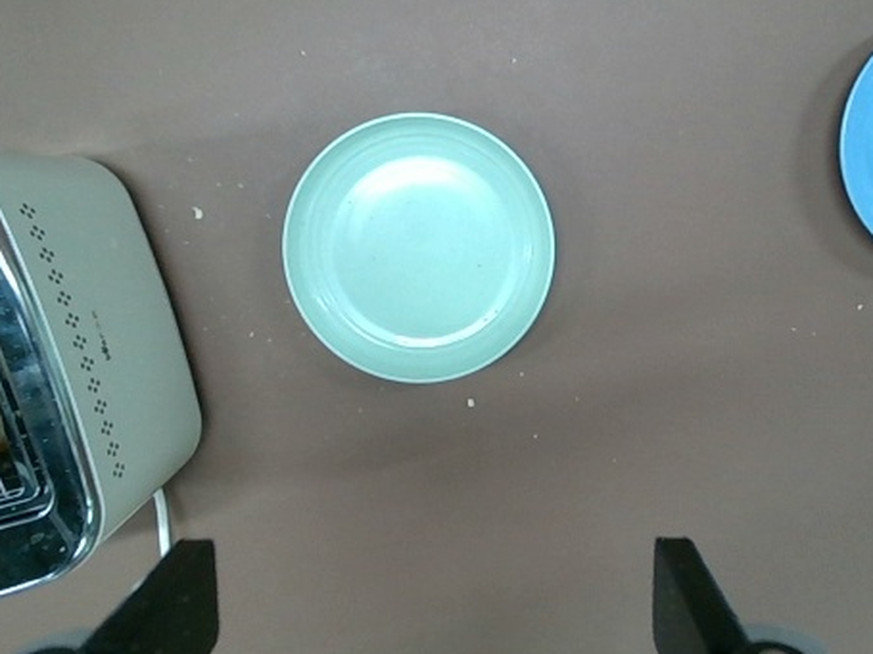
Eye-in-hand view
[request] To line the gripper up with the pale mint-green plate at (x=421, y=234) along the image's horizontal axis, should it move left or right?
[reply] left
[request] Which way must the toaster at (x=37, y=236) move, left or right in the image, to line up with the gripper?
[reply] right
